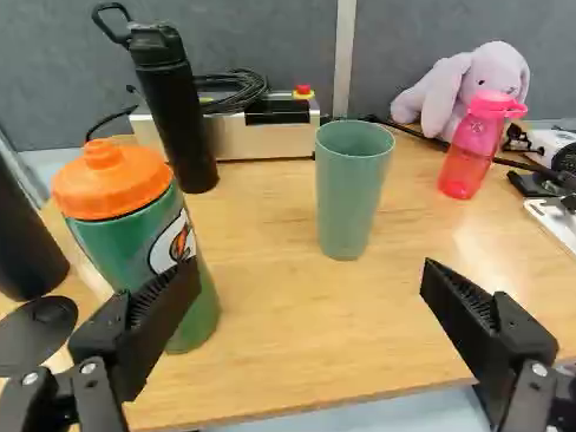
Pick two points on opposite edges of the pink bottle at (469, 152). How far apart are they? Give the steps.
Physical size: about 17.8 cm
Edges: (445, 193), (505, 93)
Size in pixels = sqrt((505 - 445)^2 + (193 - 93)^2) = 117 px
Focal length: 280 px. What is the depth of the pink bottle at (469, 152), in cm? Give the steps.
Depth = focal length * physical size / size in pixels = 280 * 17.8 / 117 = 42.6 cm
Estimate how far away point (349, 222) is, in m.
0.339
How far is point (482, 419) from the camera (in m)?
0.797
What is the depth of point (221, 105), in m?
0.517
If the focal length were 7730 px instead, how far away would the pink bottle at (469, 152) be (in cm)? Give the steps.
Depth = focal length * physical size / size in pixels = 7730 * 17.8 / 117 = 1176.0 cm
